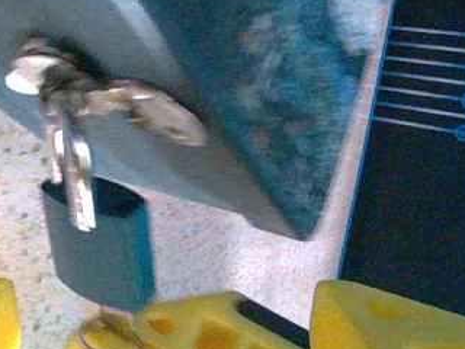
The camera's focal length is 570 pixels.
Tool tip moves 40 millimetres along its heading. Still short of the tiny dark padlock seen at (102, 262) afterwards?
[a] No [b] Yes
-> [a] No
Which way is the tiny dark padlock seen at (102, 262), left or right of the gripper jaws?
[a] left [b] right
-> [a] left
